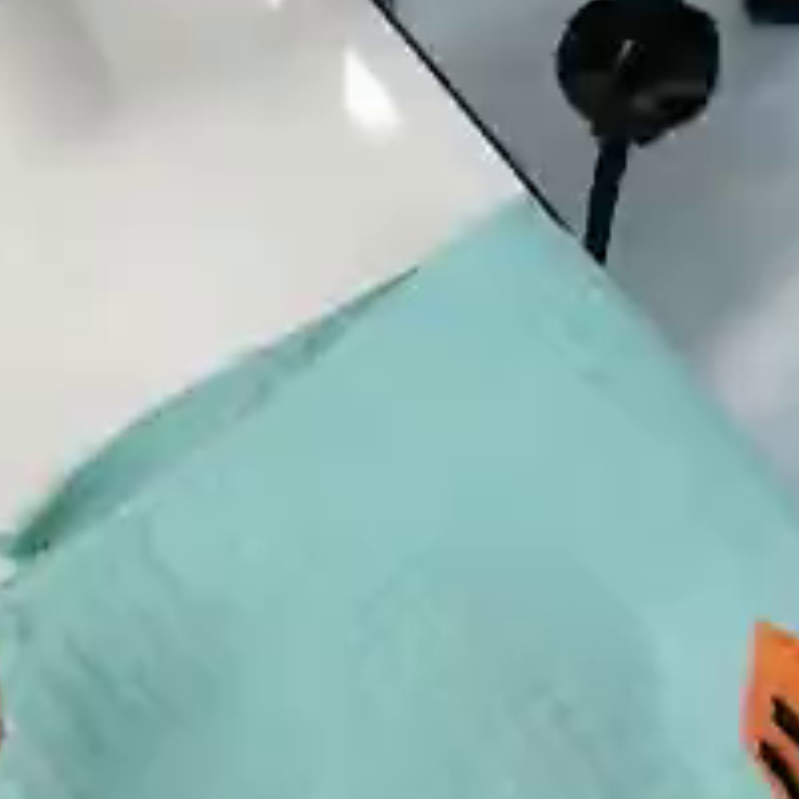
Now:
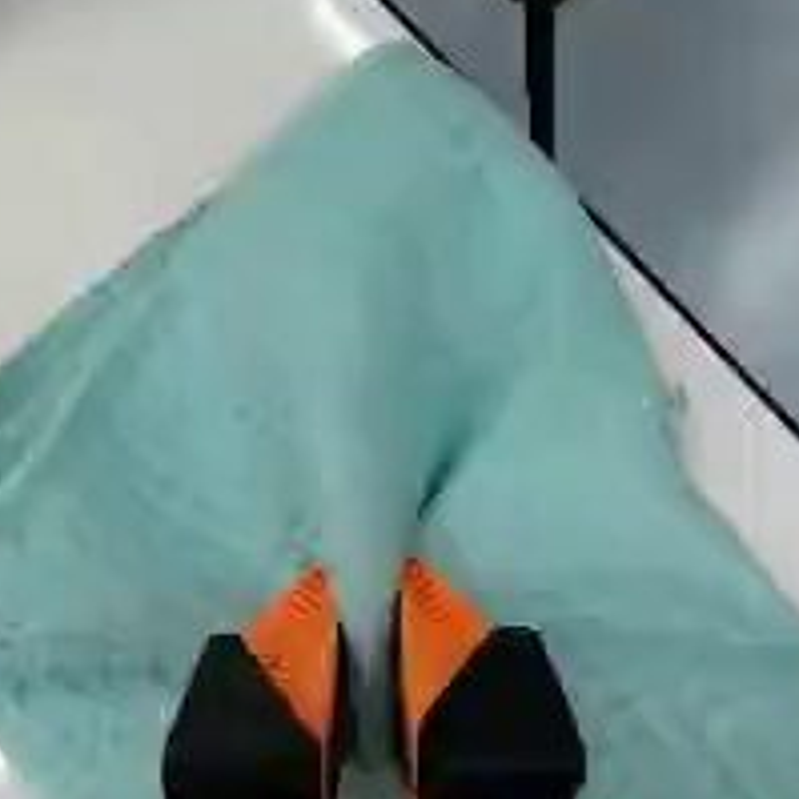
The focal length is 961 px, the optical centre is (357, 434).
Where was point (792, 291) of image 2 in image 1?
[788, 403]
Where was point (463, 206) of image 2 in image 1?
[561, 347]
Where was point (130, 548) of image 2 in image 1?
[208, 660]
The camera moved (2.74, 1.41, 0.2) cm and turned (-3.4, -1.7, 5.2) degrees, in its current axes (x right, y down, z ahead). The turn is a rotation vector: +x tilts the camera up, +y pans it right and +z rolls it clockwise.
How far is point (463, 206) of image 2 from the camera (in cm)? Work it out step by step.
In image 1: (561, 347)
Lens distortion: small
Corrected for the turn = (561, 347) rotated by (3.4, 1.7, -5.2) degrees = (581, 269)
Shift in x = 581 - 463 = 118 px
Pixels from centre = 581 - 357 = 224 px
Depth = (focal length * move right - pixels from centre * move ahead) / shift = (961 * 2.74 - 224 * 0.2) / 118 = (2633.14 - 44.8) / 118 = 2588.34 / 118 = 21.9 cm
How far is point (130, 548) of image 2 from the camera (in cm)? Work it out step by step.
In image 1: (208, 660)
Lens distortion: small
Corrected for the turn = (208, 660) rotated by (3.4, 1.7, -5.2) degrees = (257, 611)
Shift in x = 257 - 130 = 127 px
Pixels from centre = 257 - 357 = -100 px
Depth = (focal length * move right - pixels from centre * move ahead) / shift = (961 * 2.74 - (-100) * 0.2) / 127 = (2633.14 - (-20)) / 127 = 2653.14 / 127 = 20.9 cm
